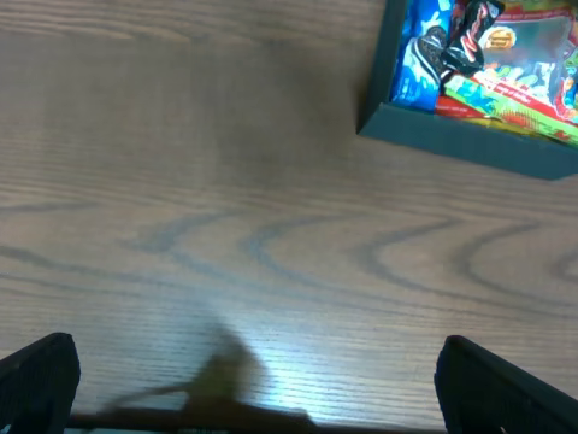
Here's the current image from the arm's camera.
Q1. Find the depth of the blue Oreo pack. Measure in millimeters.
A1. about 320 mm

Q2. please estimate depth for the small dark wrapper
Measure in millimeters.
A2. about 330 mm

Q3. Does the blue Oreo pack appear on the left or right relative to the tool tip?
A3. right

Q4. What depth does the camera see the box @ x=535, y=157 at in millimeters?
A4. about 355 mm

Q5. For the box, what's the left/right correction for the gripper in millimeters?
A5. 259 mm to the right

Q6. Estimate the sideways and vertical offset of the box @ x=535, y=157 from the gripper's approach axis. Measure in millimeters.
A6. 259 mm to the right, 35 mm down

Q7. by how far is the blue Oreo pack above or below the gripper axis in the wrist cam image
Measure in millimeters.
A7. 41 mm up

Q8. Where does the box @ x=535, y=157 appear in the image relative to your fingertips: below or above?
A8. above

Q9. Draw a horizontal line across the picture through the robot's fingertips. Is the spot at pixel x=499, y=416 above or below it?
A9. below

